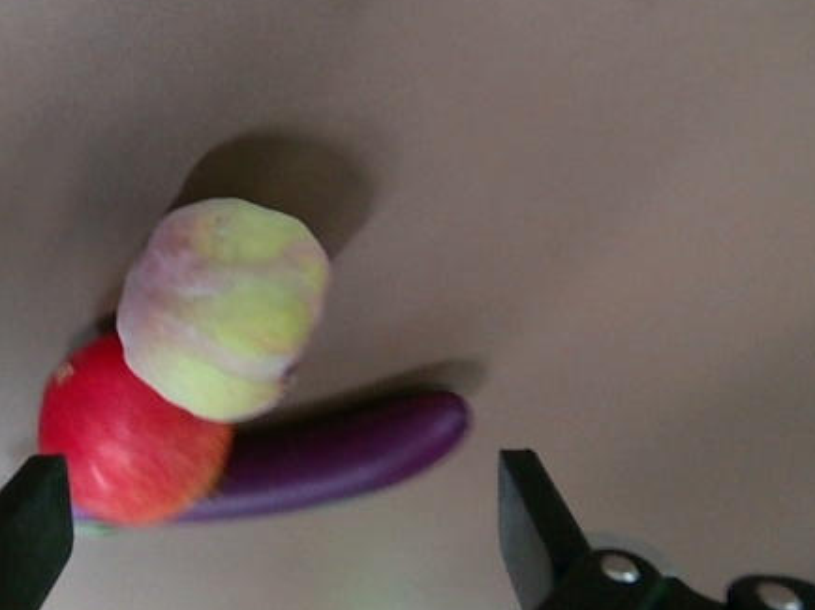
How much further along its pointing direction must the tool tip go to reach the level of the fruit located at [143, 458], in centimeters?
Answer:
Depth-wise, along the approach, the fruit located at [143, 458] lies in front of the fingers by 10.6 centimeters.
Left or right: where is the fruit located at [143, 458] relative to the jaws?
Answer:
The side of the gripper that the fruit located at [143, 458] is on is the left.
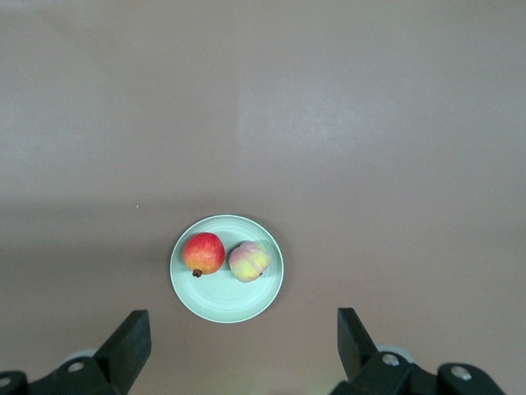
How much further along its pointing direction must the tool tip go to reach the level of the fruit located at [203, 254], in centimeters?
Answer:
Depth-wise, along the approach, the fruit located at [203, 254] lies in front of the fingers by 40.5 centimeters.
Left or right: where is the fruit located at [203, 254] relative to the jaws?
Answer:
The side of the gripper that the fruit located at [203, 254] is on is the left.
